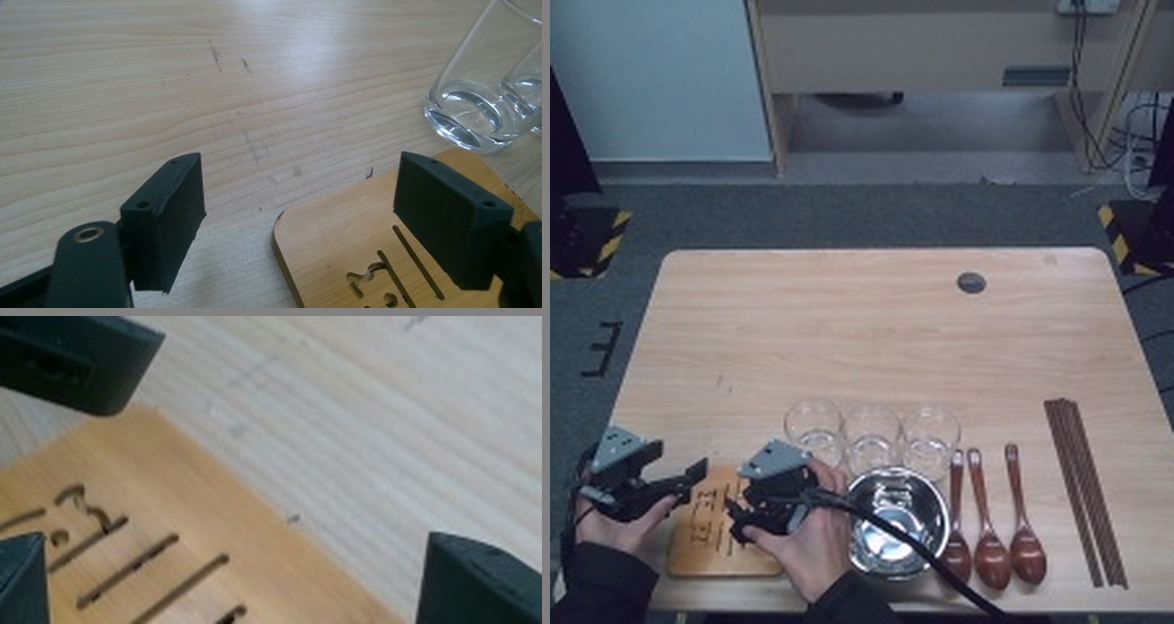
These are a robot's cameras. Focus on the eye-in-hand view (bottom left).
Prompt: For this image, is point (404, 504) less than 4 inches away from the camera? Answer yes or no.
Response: No

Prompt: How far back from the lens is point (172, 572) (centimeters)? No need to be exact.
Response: About 16 centimeters

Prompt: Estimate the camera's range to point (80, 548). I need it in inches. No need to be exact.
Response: About 6 inches

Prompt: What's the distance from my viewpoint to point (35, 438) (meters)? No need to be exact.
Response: About 0.20 meters

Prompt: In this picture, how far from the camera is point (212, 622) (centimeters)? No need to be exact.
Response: About 15 centimeters

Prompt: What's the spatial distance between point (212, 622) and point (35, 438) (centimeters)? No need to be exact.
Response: About 10 centimeters

